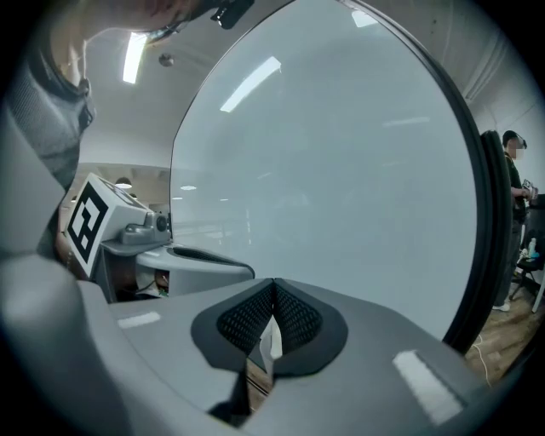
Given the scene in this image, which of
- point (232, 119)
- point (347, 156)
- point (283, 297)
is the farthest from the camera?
point (232, 119)

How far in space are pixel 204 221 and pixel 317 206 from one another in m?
0.346

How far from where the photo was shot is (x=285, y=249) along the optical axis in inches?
7.18

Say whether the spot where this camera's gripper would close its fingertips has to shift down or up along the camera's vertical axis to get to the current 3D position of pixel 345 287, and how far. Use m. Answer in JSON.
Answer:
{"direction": "down", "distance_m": 0.030}

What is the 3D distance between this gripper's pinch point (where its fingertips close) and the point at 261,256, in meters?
0.113

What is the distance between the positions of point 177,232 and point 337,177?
0.860 m

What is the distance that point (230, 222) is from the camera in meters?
0.275

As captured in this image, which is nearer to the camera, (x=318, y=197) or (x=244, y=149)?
(x=318, y=197)

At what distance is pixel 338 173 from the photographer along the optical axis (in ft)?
0.420

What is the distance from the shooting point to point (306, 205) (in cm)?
15.8

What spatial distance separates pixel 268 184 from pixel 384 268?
18.4cm

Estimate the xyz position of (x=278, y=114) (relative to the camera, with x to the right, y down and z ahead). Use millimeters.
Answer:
(8, -160, 172)

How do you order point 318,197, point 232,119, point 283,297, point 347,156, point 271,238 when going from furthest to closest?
point 232,119 → point 271,238 → point 318,197 → point 347,156 → point 283,297

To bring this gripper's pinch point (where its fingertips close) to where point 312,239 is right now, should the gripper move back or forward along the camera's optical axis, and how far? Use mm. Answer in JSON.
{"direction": "forward", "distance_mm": 47}

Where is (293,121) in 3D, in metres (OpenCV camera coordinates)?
(0.028, -0.134, 0.158)

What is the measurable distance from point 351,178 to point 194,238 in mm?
519

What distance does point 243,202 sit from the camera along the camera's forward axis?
242mm

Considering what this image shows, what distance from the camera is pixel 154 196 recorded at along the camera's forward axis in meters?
2.915

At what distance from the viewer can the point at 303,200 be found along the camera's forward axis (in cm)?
16.0

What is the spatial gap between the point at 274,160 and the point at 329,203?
10.5 cm

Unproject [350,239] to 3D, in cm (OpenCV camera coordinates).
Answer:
(8.2, 2.6, 12.4)

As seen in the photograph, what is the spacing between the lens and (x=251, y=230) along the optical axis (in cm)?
23.0

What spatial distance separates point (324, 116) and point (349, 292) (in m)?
0.212

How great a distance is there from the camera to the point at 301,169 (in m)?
0.157

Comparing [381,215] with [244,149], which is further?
[244,149]

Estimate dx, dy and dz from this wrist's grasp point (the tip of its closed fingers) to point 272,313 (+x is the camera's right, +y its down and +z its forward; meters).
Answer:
(0.006, 0.031, -0.012)

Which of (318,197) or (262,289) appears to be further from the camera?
(318,197)
